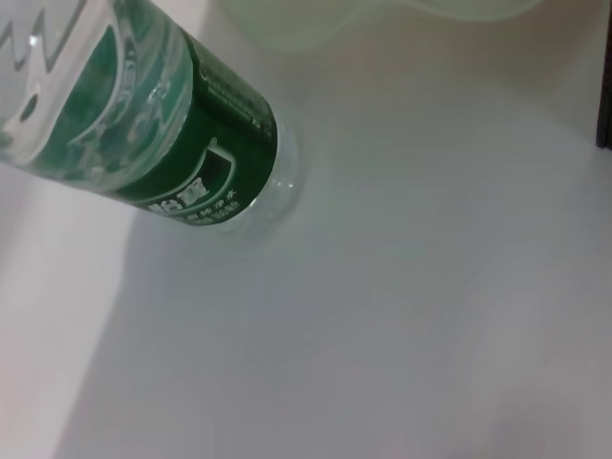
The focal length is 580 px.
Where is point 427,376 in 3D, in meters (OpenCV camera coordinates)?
(0.041, 0.051, 0.204)

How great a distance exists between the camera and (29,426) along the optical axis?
0.889 ft

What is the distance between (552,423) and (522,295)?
4.1 cm

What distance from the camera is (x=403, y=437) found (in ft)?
0.67

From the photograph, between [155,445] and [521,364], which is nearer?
[521,364]

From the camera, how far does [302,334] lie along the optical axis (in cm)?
22.6

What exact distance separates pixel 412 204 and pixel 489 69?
0.06m

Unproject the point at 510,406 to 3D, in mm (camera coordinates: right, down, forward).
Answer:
(65, 58, 192)

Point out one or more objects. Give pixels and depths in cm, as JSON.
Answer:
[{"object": "bottle", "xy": [144, 125], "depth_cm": 15.7}]

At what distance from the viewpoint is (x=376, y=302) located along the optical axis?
21.7cm

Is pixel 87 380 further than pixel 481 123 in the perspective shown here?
Yes

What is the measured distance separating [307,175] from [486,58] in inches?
3.21

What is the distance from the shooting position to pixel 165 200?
0.612ft

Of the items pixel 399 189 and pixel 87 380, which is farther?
pixel 87 380

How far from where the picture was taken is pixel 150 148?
6.40 inches

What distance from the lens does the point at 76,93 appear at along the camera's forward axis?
0.460 feet

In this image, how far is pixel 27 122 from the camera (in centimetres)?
13.9

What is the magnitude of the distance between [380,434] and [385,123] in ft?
0.38
